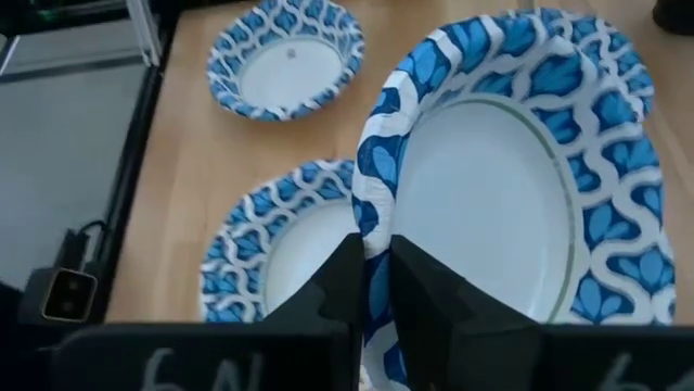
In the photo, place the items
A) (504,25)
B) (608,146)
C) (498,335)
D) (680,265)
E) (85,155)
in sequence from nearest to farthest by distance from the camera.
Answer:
1. (498,335)
2. (504,25)
3. (608,146)
4. (680,265)
5. (85,155)

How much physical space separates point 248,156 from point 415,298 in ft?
1.14

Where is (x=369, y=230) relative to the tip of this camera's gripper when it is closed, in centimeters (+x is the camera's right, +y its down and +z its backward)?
(-0.4, -0.9, 1.4)

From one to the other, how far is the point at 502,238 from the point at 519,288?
0.081 feet

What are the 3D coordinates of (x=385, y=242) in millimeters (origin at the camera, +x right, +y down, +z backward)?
(11, 13, -95)

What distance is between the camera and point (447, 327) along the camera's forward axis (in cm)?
6.3

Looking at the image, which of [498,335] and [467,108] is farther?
[467,108]

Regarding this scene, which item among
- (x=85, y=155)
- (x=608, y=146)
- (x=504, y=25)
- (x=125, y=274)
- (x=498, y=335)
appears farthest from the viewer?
(x=85, y=155)

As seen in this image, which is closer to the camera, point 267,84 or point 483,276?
point 483,276

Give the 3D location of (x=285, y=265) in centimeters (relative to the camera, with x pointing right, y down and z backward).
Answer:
(-5.4, 6.2, -31.5)

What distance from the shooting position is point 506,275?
153 millimetres

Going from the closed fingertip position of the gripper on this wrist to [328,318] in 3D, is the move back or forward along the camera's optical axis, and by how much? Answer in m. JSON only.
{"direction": "back", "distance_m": 0.050}

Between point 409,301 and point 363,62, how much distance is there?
399mm

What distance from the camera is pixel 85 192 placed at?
40.1 centimetres

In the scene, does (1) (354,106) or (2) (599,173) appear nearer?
(2) (599,173)

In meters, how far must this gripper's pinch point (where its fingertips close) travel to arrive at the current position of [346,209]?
0.22

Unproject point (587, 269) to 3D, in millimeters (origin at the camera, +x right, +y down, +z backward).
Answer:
(108, 33, -155)

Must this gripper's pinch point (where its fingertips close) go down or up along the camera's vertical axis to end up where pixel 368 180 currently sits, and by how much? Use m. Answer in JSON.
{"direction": "up", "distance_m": 0.023}

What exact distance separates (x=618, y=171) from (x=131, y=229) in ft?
1.38

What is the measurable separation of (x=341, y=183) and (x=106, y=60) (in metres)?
0.43

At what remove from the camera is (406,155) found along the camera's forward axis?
139mm

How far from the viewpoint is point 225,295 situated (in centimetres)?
28.3

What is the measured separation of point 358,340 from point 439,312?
18mm

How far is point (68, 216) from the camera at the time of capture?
1.284ft

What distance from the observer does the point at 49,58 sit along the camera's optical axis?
20.80 inches

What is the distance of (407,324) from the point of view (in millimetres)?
86

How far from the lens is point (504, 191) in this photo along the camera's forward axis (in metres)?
0.15
